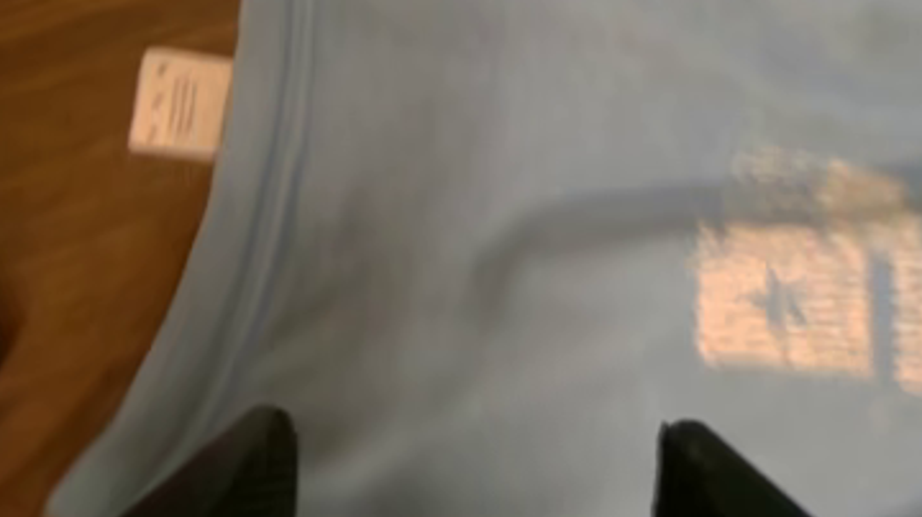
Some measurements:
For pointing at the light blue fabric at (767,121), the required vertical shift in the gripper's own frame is down.
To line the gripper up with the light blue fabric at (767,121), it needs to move 8.1 centimeters to the right.
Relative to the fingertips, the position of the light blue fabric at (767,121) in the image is higher.
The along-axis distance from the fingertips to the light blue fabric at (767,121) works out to 14.5 centimeters.
